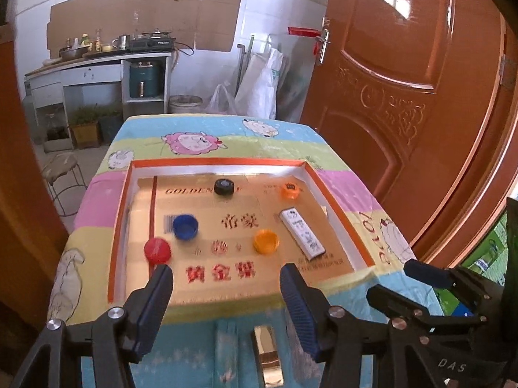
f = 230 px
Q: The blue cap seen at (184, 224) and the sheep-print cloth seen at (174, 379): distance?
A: Around 0.169 m.
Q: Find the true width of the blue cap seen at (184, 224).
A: Roughly 0.029 m.
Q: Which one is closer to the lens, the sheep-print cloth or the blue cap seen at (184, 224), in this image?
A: The sheep-print cloth, by the look of it.
